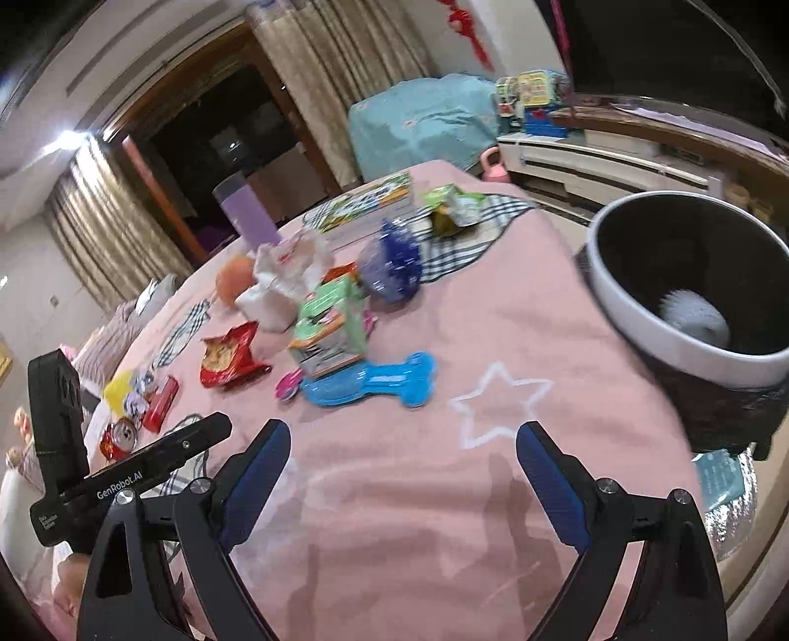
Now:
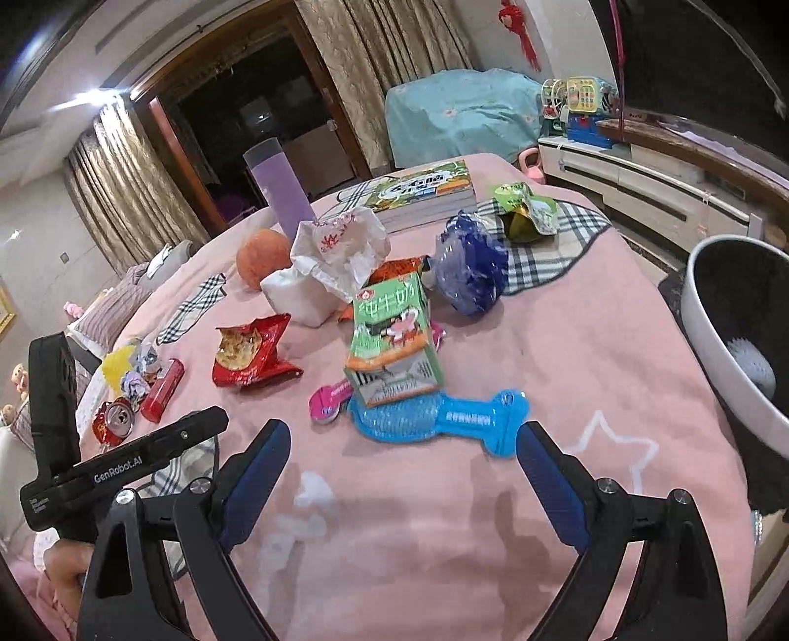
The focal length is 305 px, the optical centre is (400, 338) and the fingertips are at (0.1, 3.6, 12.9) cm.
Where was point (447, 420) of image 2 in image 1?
[371, 383]
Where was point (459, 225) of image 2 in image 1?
[383, 230]
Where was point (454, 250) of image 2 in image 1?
[377, 250]
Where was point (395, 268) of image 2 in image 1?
[337, 273]
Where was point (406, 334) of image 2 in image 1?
[333, 318]
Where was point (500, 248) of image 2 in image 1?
[415, 244]
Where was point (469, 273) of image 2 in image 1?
[391, 268]
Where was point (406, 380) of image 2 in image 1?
[337, 354]
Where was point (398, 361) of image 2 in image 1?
[326, 337]
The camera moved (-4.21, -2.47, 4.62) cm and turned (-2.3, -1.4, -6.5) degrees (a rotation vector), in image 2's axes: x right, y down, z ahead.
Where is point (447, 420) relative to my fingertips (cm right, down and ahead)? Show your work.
Match in image 1: (371, 383)
Lens distortion: small
With the camera's turn undone = (371, 383) rotated by (2.3, 1.4, 6.5) degrees = (374, 367)
Shift in x = 374 − 447 = -73 px
Pixels from centre = 374 − 400 = -26 px
Depth = (focal length × move right − pixels from centre × move ahead) / shift = (305 × (-4.21) − (-26) × 4.62) / (-73) = (-1284.05 − (-120.12)) / (-73) = -1163.93 / (-73) = 15.9 cm
Right of the camera = (x − centre x) × depth / focal length = (447 − 400) × 15.9 / 305 = 2.5 cm
Down from the camera = (y − centre y) × depth / focal length = (420 − 338) × 15.9 / 305 = 4.3 cm
Offset = (right, down, depth) − fingertips = (2.5, 4.3, 15.9) − (0.1, 3.6, 12.9) = (2.4, 0.7, 3.0) cm
Between the fingers? no
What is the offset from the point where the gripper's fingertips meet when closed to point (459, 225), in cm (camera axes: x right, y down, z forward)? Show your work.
Match in image 1: (383, 230)
Lens distortion: small
With the camera's turn undone = (383, 230) rotated by (2.3, 1.4, 6.5) degrees = (403, 215)
Shift in x = 403 − 459 = -56 px
Pixels from centre = 403 − 400 = 3 px
Depth = (focal length × move right − pixels from centre × move ahead) / shift = (305 × (-4.21) − 3 × 4.62) / (-56) = (-1284.05 − 13.86) / (-56) = -1297.91 / (-56) = 23.2 cm
Right of the camera ≈ 4.7 cm
Down from the camera ≈ -9.2 cm
Offset = (right, down, depth) − fingertips = (4.7, -9.2, 23.2) − (0.1, 3.6, 12.9) = (4.6, -12.8, 10.3) cm
Between the fingers? no
